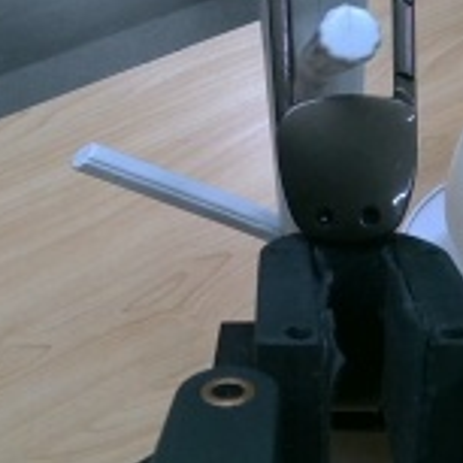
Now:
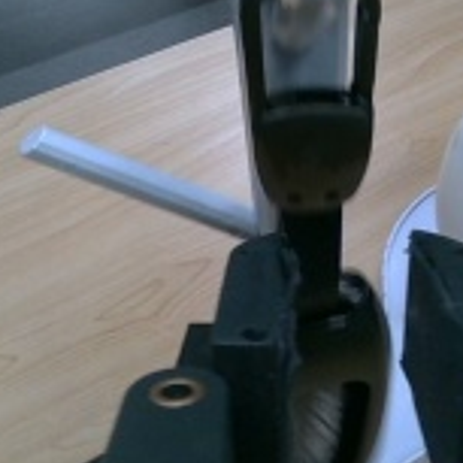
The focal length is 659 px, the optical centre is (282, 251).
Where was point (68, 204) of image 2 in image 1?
[94, 201]
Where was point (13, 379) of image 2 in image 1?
[47, 367]
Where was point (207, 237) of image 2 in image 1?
[227, 233]
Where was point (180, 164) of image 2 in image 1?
[199, 162]
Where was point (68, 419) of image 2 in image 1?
[99, 404]
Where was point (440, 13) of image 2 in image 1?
[451, 11]
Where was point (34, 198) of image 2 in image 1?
[62, 195]
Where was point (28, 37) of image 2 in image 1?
[44, 31]
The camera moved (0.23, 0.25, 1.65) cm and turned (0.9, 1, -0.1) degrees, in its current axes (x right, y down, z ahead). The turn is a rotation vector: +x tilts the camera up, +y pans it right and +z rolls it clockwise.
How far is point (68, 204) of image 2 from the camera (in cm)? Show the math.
Match in image 1: (94, 201)
Lens distortion: small
With the camera's turn undone = (94, 201) rotated by (-0.9, -1, 0.1) degrees = (82, 211)
Parallax in x = 82 - 68 = 14 px
Pixels from centre = 82 - 282 = -200 px
Depth = (focal length * move right - pixels from centre * move ahead) / parallax = (659 * 0.23 - (-200) * 1.65) / 14 = (151.57 - (-330)) / 14 = 481.57 / 14 = 34.4 cm
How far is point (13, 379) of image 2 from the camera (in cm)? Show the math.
Match in image 1: (47, 367)
Lens distortion: small
With the camera's turn undone = (47, 367) rotated by (-0.9, -1, 0.1) degrees = (33, 378)
Parallax in x = 33 - 13 = 20 px
Pixels from centre = 33 - 282 = -249 px
Depth = (focal length * move right - pixels from centre * move ahead) / parallax = (659 * 0.23 - (-249) * 1.65) / 20 = (151.57 - (-410.85)) / 20 = 562.42 / 20 = 28.1 cm
